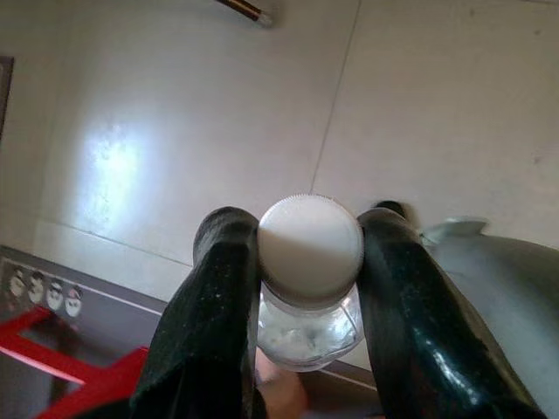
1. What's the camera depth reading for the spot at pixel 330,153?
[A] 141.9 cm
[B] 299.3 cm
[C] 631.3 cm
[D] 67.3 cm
D
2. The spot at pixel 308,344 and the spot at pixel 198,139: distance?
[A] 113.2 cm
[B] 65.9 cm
B
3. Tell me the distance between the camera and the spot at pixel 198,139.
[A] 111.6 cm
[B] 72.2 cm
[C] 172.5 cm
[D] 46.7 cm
B
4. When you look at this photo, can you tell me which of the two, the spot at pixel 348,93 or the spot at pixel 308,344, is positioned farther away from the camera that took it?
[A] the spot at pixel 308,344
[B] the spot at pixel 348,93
B
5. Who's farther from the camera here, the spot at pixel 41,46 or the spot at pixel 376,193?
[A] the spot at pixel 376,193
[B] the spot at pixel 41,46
B
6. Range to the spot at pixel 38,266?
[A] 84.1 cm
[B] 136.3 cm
A
